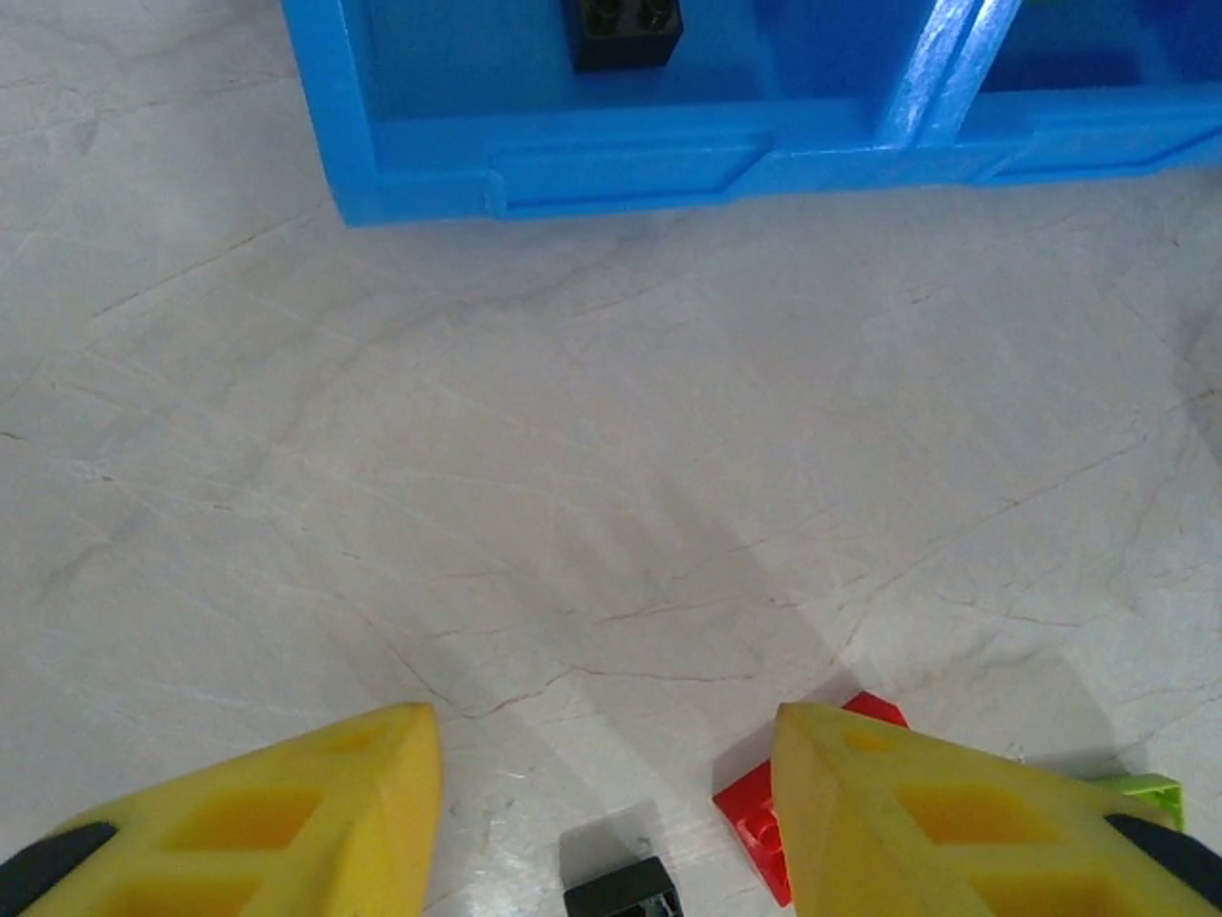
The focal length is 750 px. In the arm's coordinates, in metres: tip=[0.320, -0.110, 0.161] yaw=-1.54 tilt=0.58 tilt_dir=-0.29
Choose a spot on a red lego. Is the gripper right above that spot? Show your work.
Red lego: at (745, 801)
Spot straight below the gripper: (511, 616)
Gap right in the picture ≈ 0.072 m
Gap up in the picture ≈ -0.057 m
Picture right, in the arm's axes = (cos(yaw), sin(yaw)) = (cos(-1.54), sin(-1.54)) = (0.031, -1.000)
Picture up, in the arm's axes = (-sin(yaw), cos(yaw)) = (1.000, 0.031)
Move = gap right × picture right + gap up × picture up = 0.072 × (0.031, -1.000) + (-0.057) × (1.000, 0.031) = (-0.055, -0.074) m
New position = tip + move = (0.320, -0.110) + (-0.055, -0.074) = (0.265, -0.184) m
Length of the move = √((-0.055)² + (-0.074)²) = 0.092 m
Lined up (within 0.02 m)? 0.092 ≥ 0.02, so no
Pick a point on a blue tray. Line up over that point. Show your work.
Blue tray: at (516, 142)
Spot straight below the gripper: (511, 616)
Gap right in the picture ≈ -0.004 m
Gap up in the picture ≈ 0.121 m
Picture right, in the arm's axes = (cos(yaw), sin(yaw)) = (cos(-1.54), sin(-1.54)) = (0.031, -1.000)
Picture up, in the arm's axes = (-sin(yaw), cos(yaw)) = (1.000, 0.031)
Move = gap right × picture right + gap up × picture up = -0.004 × (0.031, -1.000) + 0.121 × (1.000, 0.031) = (0.121, 0.008) m
New position = tip + move = (0.320, -0.110) + (0.121, 0.008) = (0.441, -0.102) m
Length of the move = √(0.121² + 0.008²) = 0.121 m
Lined up before the move (within 0.02 m)? 0.121 ≥ 0.02, so no
